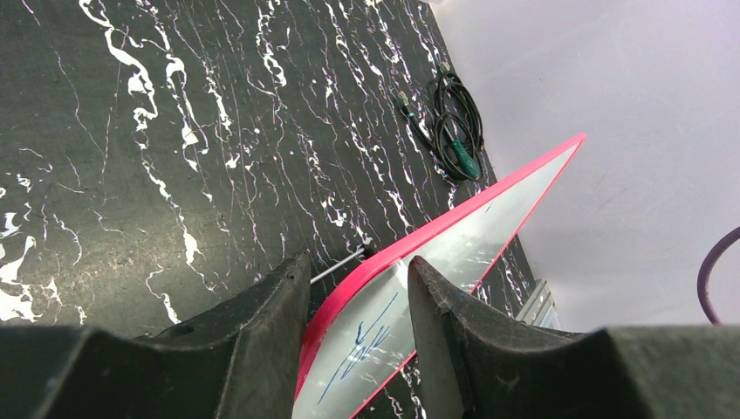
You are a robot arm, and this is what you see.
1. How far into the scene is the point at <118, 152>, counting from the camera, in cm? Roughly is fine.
about 32 centimetres
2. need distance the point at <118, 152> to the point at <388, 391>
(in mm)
about 391 millimetres
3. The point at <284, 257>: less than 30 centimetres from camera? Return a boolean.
false
